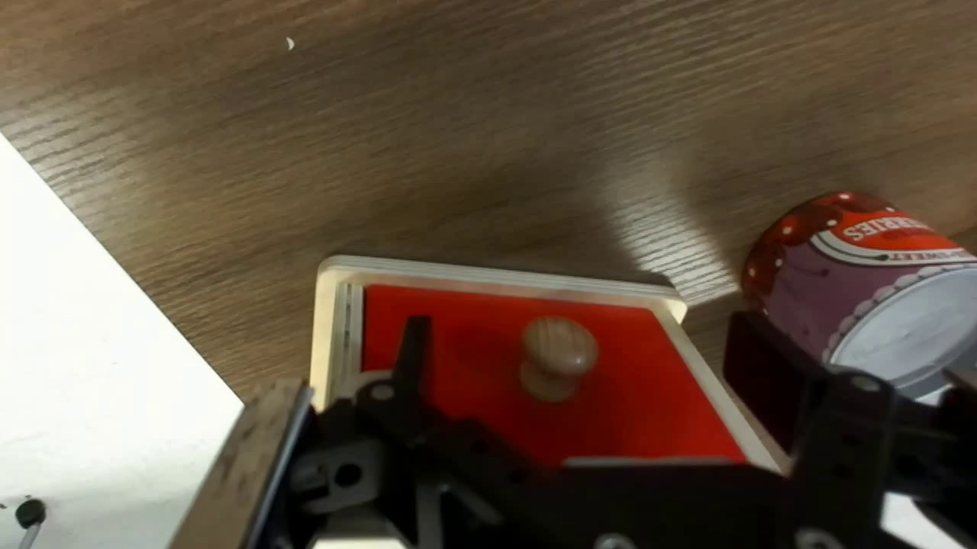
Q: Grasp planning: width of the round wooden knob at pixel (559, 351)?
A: 2.1 cm, roughly.
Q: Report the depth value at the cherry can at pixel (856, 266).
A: The camera is 17.7 cm from the cherry can at pixel (856, 266).
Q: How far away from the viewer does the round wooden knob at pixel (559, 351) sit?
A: 16.5 cm.
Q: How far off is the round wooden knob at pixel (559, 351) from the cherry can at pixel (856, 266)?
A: That's roughly 9.9 cm.
